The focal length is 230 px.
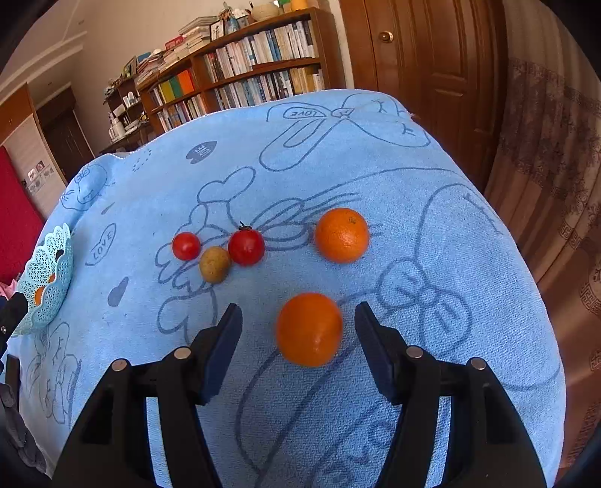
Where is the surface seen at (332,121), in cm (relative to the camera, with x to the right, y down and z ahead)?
(5.0, -18.1, 29.6)

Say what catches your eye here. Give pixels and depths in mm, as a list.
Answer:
- orange (309, 329): 110 mm

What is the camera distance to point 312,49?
78.4 cm

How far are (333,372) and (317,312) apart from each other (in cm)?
4.0

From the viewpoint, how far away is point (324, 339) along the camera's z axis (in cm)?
10.8

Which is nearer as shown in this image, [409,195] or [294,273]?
[294,273]

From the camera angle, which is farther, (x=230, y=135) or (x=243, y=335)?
(x=230, y=135)

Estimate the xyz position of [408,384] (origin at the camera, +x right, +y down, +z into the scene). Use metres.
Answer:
(0.036, 0.046, 0.061)

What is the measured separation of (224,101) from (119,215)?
4.211 feet

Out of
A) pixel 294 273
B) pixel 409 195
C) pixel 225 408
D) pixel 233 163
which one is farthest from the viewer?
pixel 233 163

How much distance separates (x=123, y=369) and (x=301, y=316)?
0.286 feet

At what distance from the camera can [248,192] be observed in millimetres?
242

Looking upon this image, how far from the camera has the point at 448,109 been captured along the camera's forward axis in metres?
0.826

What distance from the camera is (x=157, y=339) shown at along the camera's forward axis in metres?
0.148

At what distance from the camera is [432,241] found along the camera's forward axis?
157 mm

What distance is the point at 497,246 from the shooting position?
135 mm

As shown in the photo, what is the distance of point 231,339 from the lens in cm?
9.6

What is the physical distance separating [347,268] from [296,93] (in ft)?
3.825
